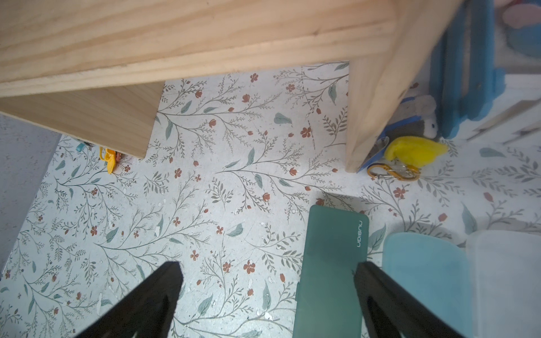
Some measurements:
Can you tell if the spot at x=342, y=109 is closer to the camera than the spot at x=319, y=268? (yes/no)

no

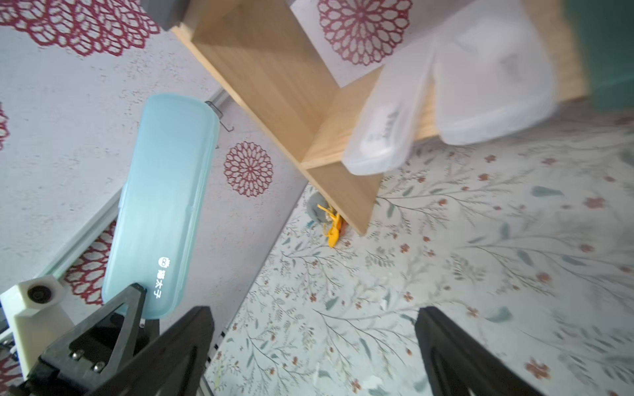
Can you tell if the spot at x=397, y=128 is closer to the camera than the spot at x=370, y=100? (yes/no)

yes

